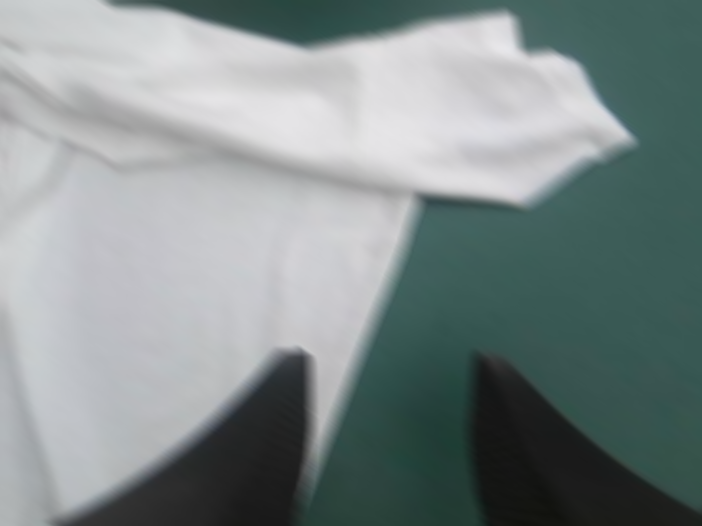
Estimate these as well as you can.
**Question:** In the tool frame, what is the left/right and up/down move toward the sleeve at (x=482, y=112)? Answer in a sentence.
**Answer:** Correction is 64 mm right and 11 mm up.

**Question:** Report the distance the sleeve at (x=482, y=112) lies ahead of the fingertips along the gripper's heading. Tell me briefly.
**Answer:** 303 mm forward.

